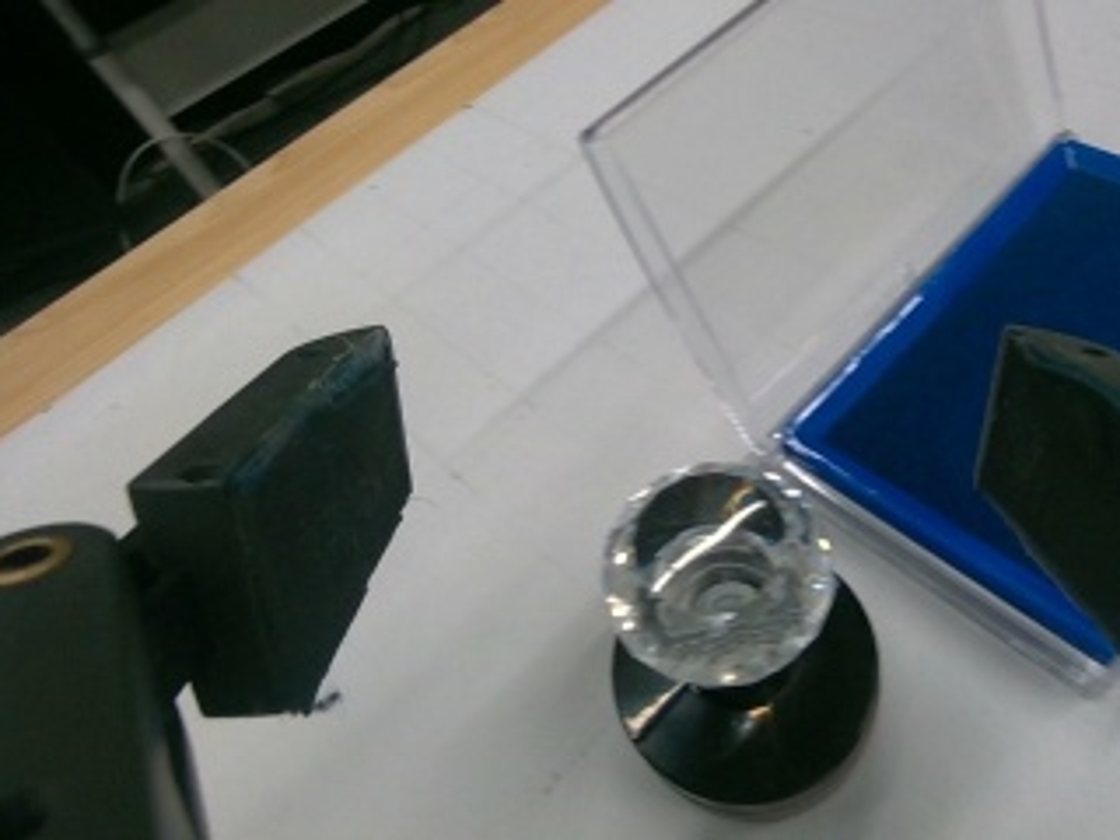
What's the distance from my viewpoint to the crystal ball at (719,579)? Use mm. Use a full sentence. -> The crystal ball at (719,579) has a depth from the camera of 112 mm.
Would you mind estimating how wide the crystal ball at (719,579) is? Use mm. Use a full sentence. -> Side to side, the width of the crystal ball at (719,579) is about 33 mm.
